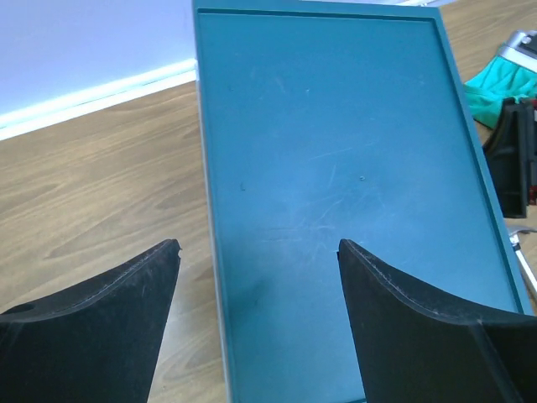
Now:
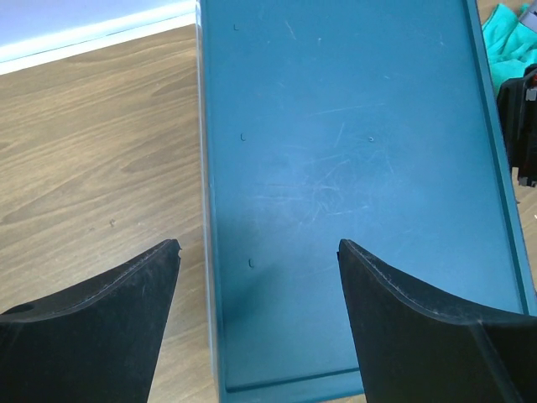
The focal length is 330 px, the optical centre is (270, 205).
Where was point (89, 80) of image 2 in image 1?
[127, 126]
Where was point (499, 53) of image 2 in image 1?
[507, 88]
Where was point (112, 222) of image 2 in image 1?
hidden
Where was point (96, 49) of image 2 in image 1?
[133, 99]
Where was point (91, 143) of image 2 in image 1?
[129, 183]
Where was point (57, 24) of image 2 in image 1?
[101, 79]
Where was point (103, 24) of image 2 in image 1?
[140, 76]
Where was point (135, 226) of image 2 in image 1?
hidden
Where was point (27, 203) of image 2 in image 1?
[71, 238]
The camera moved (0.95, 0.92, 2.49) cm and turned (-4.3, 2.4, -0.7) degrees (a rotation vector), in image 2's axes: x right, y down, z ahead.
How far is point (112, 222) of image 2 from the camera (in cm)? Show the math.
In image 1: hidden, so can't triangulate
Estimated depth ≈ 33.4 cm
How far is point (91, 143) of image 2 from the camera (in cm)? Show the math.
In image 1: (129, 183)
Lens distortion: small
Corrected for the turn = (129, 183) rotated by (4.3, -2.4, 0.7) degrees = (112, 155)
Disparity in x = 112 − 91 = 21 px
Pixels from centre = 112 − 270 = -158 px
Depth = (focal length × move right − pixels from centre × move ahead) ÷ disparity = (330 × 0.95 − (-158) × 2.49) ÷ 21 = (313.5 − (-393.42)) ÷ 21 = 706.92 ÷ 21 = 33.7 cm
